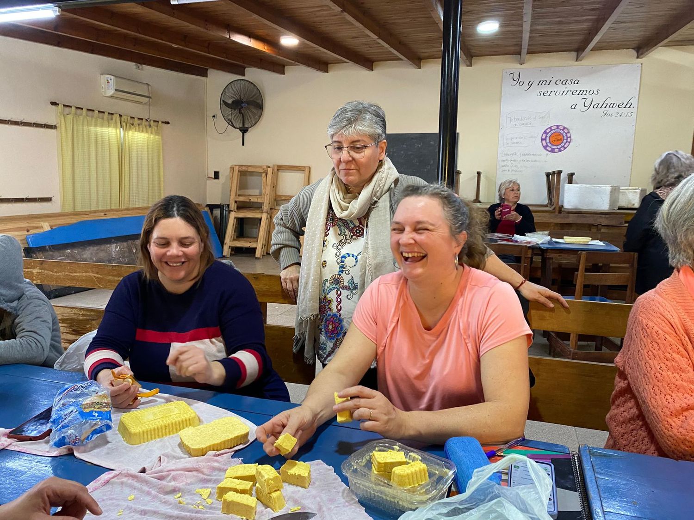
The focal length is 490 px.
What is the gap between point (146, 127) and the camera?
25.1ft

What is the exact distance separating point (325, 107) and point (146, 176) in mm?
3191

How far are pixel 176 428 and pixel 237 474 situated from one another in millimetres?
354

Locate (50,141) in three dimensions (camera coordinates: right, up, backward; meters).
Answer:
(-3.79, 1.52, -6.23)

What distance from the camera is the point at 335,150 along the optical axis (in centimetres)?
201

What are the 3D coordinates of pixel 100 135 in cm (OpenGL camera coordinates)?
(-345, 174, -683)

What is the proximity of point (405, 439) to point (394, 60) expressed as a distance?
762cm

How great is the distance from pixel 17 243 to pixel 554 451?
7.00 ft

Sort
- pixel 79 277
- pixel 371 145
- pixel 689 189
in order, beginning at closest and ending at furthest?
pixel 689 189 < pixel 371 145 < pixel 79 277

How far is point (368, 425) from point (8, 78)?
6499 millimetres

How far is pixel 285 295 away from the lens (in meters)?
2.47

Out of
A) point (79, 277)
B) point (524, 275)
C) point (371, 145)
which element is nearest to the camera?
point (371, 145)

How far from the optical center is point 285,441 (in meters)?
1.22

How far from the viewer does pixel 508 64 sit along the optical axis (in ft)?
24.3

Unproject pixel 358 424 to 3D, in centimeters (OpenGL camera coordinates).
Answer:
(3, -48, -141)

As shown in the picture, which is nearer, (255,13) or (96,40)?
(255,13)

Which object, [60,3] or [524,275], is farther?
[524,275]

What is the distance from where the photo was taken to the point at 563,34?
20.4 ft

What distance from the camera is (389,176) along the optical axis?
205 cm

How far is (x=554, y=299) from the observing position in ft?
6.58

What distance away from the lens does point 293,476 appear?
1106mm

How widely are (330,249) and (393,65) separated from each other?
669 centimetres

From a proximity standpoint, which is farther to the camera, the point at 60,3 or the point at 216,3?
the point at 216,3
